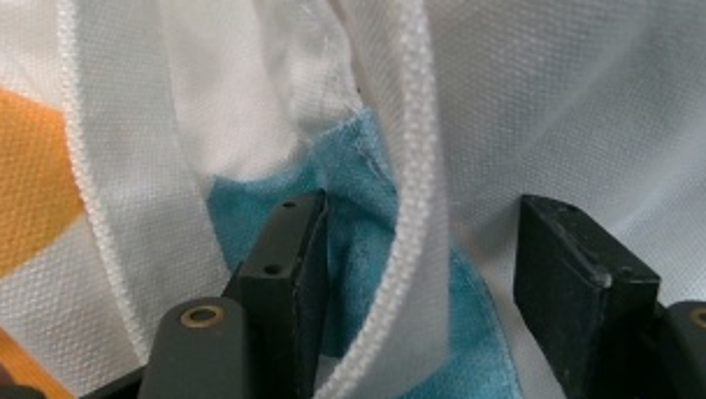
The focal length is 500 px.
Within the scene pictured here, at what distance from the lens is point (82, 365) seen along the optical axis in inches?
3.87

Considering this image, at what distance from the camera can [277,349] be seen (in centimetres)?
7.8

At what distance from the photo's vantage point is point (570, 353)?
0.08m

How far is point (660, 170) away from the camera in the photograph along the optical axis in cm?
11.9

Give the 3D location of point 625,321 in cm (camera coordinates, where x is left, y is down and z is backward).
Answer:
(-4.1, 1.8, -7.2)

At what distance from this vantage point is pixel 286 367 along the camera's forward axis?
0.258ft

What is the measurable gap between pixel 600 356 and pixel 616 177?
5.6cm

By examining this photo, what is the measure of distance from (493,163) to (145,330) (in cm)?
7.6

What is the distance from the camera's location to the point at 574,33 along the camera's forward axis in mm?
90

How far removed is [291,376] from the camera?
3.11 inches

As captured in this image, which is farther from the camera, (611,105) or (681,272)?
(681,272)

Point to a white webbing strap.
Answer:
(409, 182)

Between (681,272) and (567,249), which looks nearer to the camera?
(567,249)

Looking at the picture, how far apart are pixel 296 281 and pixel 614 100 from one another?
7.6 centimetres

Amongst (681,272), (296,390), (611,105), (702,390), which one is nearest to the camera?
(702,390)

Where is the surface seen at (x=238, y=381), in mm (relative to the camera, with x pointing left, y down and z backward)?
(14, 22, -60)

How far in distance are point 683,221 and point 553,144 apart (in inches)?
1.98

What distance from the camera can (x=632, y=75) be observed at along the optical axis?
10.0 centimetres
